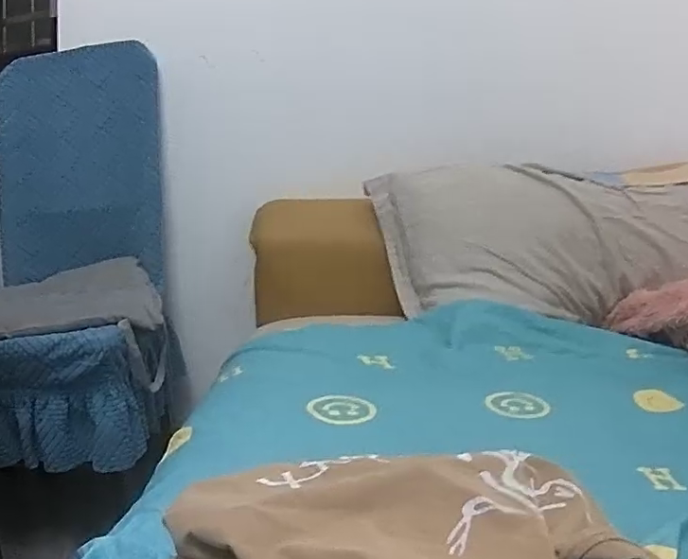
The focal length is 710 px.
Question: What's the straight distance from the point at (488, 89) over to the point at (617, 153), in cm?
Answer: 27.9 cm

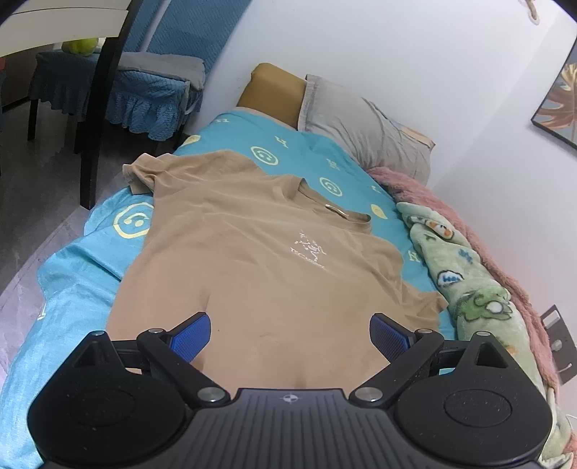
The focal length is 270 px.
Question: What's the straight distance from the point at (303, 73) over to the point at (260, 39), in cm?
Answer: 25.5 cm

